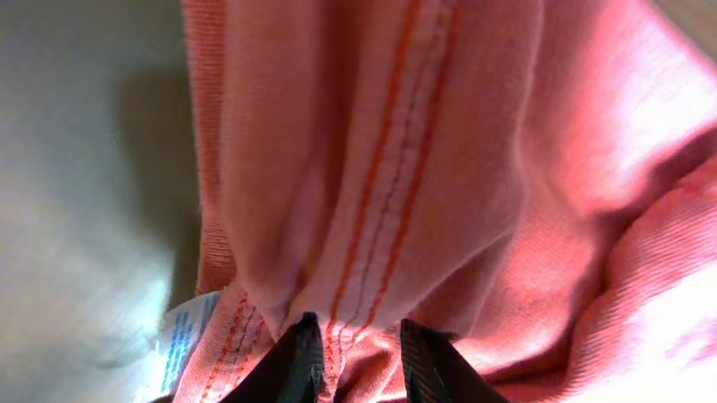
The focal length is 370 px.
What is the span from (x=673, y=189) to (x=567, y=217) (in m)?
0.031

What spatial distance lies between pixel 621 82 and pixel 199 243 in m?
0.103

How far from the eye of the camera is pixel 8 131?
0.060m

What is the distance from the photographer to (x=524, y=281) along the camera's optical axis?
0.102m

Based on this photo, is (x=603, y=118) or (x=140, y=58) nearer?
(x=140, y=58)

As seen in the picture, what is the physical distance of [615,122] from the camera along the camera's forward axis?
3.42 inches

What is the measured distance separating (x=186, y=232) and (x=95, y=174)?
20 mm

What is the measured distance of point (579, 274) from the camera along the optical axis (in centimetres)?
10.5

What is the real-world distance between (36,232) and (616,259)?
0.466 feet

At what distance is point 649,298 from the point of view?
0.341ft

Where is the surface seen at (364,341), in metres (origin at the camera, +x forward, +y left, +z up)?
(0.098, -0.001, -0.038)

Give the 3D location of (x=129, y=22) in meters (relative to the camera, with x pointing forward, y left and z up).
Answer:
(0.058, 0.038, 0.029)

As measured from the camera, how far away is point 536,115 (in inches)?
3.36

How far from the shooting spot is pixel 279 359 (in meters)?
0.067

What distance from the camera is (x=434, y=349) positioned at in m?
0.070

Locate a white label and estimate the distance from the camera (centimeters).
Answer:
(185, 337), 9.0 centimeters

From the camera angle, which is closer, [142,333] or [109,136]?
[109,136]
